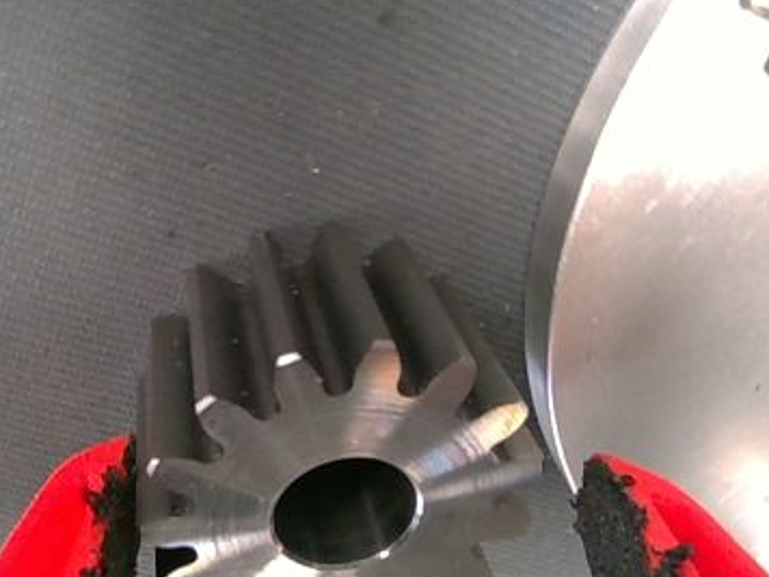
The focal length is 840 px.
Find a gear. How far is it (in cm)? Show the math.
Position in the image: (338, 444)
Endpoints: (138, 443), (525, 429)
Size in pixels = √((525 - 138)² + (443 - 429)²) = 387 px
True size ≈ 3.9 cm
Distance from the camera = focal length × true size / size in pixels = 840 × 3.9 / 387 = 8.5 cm
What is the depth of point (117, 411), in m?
0.107
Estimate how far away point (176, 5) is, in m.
0.083
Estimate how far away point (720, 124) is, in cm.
9.0
